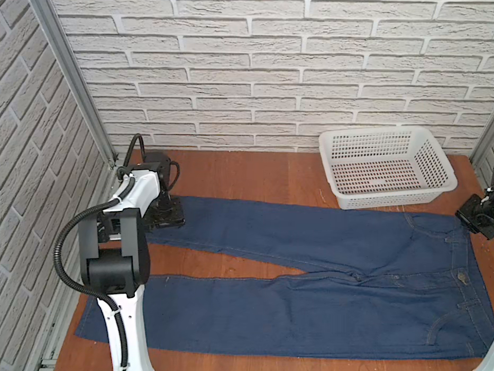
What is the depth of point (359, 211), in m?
1.123
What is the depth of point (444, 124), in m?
1.201
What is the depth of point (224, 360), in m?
0.843
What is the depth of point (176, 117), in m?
1.173
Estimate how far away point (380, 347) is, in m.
0.862
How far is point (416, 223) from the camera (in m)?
1.076
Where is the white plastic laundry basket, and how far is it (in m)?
(402, 166), 1.229 m
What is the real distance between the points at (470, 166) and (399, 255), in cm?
49.0
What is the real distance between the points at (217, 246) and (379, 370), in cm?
49.0
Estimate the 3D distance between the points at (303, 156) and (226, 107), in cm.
29.7
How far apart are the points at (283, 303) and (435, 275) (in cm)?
39.2
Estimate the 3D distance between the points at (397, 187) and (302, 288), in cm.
45.7
